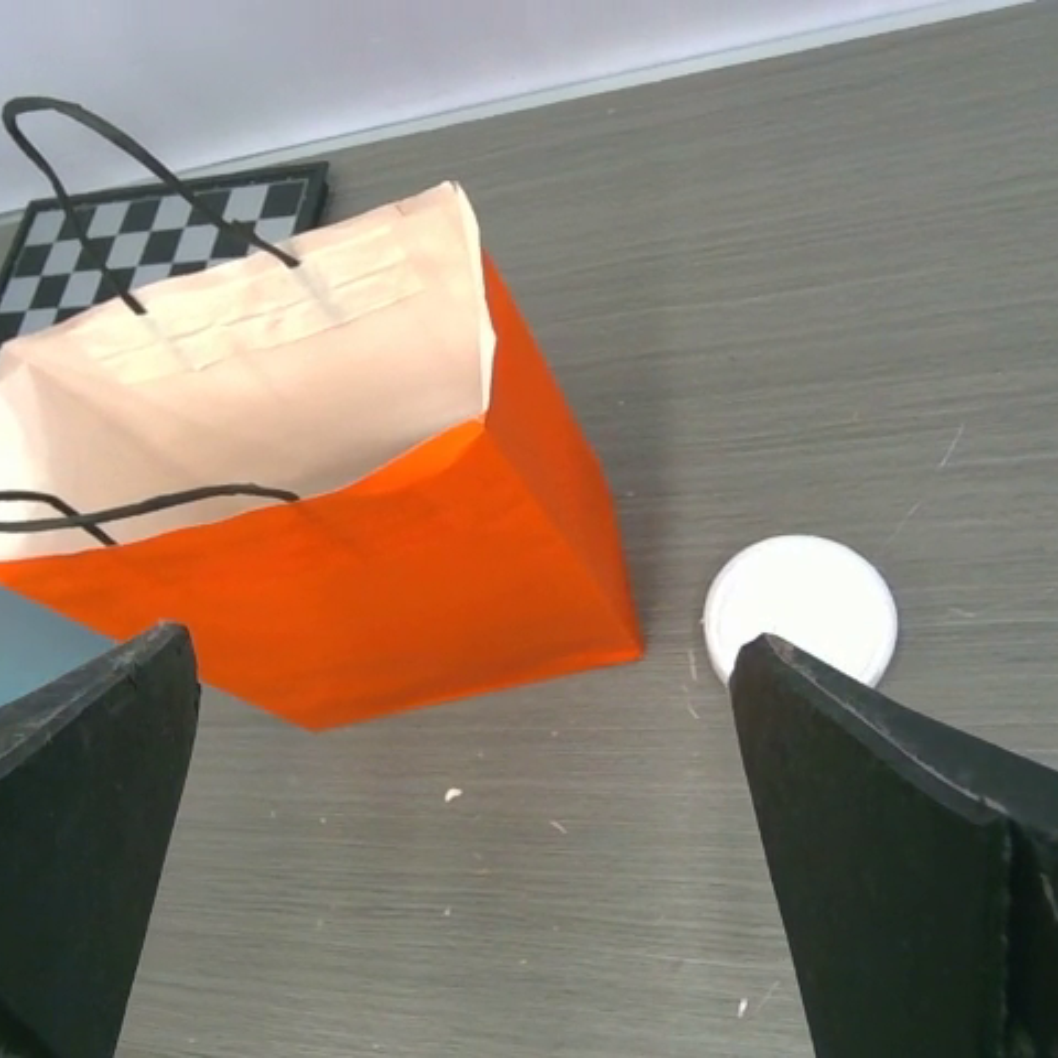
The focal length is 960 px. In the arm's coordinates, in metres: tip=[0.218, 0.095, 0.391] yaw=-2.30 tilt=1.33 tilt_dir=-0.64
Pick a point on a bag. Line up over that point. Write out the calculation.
Bag: pixel (386, 583)
Spot straight below the gripper: (736, 880)
Error right in the image ≈ -0.108 m
Error up in the image ≈ 0.103 m
Image right, in the arm's axes = (cos(yaw), sin(yaw)) = (cos(-2.30), sin(-2.30)) = (-0.666, -0.746)
Image up, in the arm's axes = (-sin(yaw), cos(yaw)) = (0.746, -0.666)
Move = error right × image right + error up × image up = -0.108 × (-0.666, -0.746) + 0.103 × (0.746, -0.666) = (0.149, 0.012) m
New position = tip + move = (0.218, 0.095) + (0.149, 0.012) = (0.367, 0.107) m
Length of the move = √(0.149² + 0.012²) = 0.149 m
Already lined up (within 0.02 m)? 0.149 ≥ 0.02, so no
